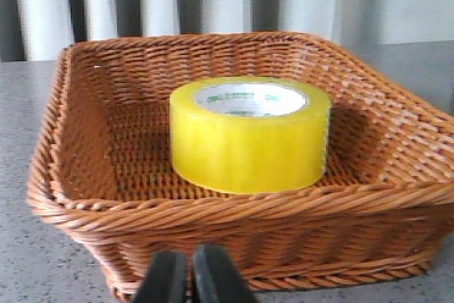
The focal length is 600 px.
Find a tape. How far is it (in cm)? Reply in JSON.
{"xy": [247, 135], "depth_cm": 36.5}
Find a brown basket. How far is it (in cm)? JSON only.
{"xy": [410, 174], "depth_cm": 36.4}
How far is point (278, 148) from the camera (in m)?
0.368
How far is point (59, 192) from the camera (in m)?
0.276
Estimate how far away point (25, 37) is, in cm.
76.3
